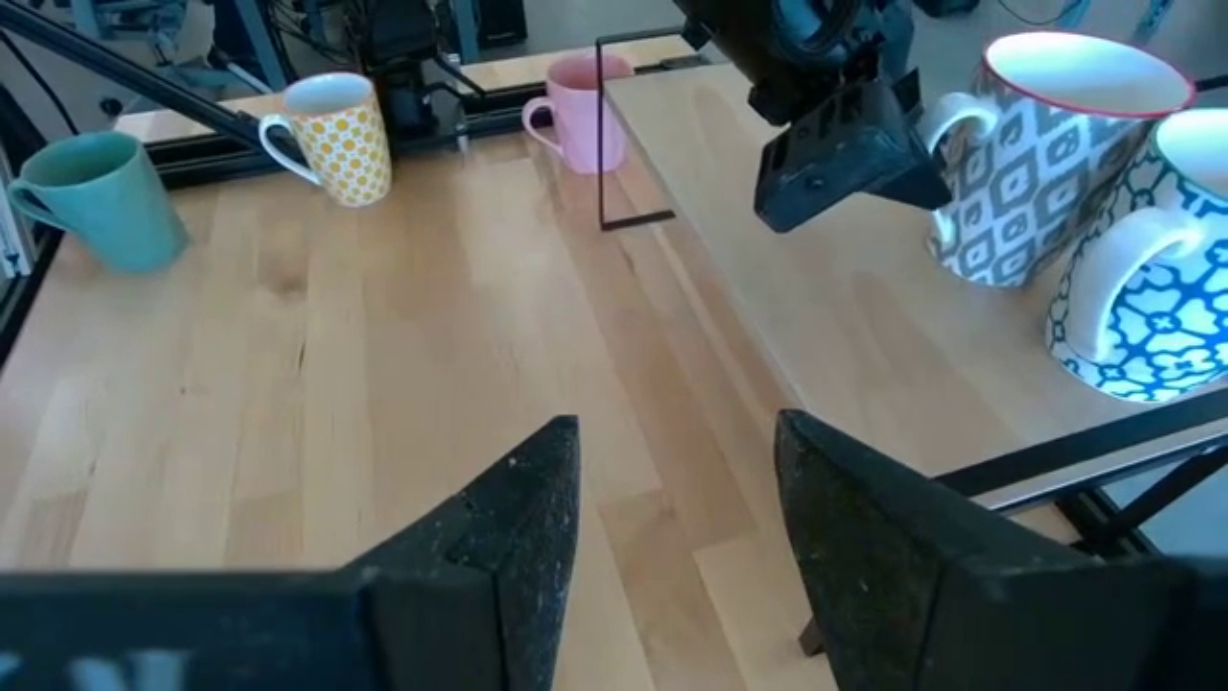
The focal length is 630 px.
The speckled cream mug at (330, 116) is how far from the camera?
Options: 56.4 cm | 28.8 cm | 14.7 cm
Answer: 56.4 cm
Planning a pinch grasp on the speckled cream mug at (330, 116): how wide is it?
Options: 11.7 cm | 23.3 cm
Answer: 11.7 cm
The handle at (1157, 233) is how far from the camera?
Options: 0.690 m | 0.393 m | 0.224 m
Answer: 0.224 m
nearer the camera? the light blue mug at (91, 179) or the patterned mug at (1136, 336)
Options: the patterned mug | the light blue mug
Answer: the patterned mug
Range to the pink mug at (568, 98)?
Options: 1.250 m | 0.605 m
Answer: 0.605 m
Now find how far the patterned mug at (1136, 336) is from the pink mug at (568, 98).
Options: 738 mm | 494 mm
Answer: 494 mm
